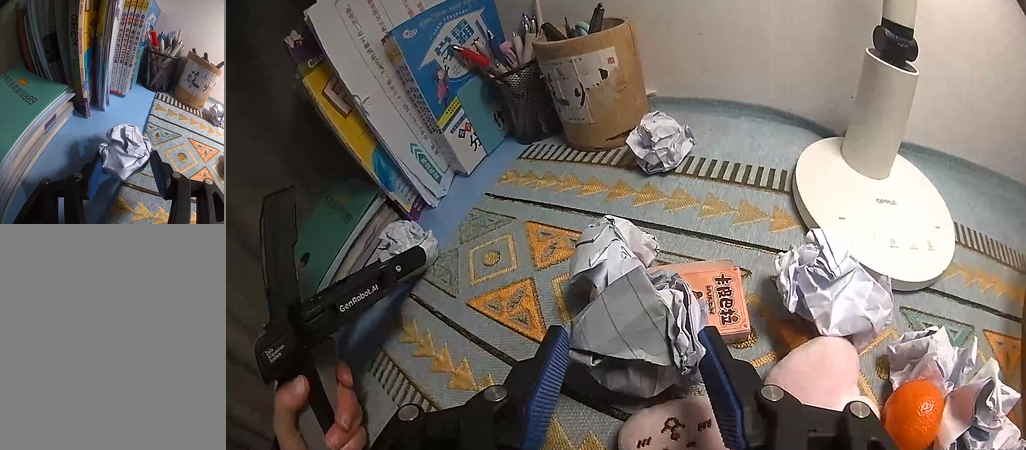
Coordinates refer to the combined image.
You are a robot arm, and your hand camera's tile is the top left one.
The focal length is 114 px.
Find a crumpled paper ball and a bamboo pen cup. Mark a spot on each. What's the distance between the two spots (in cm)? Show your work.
Crumpled paper ball: pixel (126, 151), depth ≈ 10.3 cm
Bamboo pen cup: pixel (198, 79), depth ≈ 19.3 cm
Offset across the image ≈ 19.3 cm
Depth offset = 19.3 - 10.3 = 9.0 cm
Straight-line distance = sqrt(offset across the image^2 + depth offset^2) = sqrt(19.3^2 + 9.0^2) = 21.3 cm
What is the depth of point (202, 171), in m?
0.14
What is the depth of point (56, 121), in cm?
14.0
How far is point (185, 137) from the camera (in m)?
0.18
